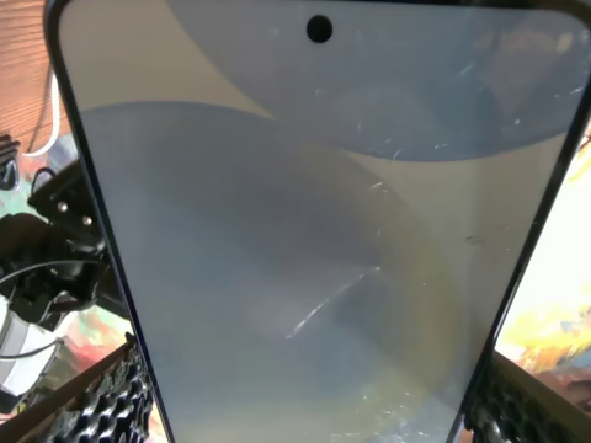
Q1. Depth estimate for point (441, 419), please.
A1. Around 8.8 cm

Q2. Depth estimate for point (501, 401), please.
A2. Around 7.6 cm

Q3. Depth estimate for point (9, 241), please.
A3. Around 43.6 cm

Q4. Depth estimate for point (73, 275), please.
A4. Around 44.6 cm

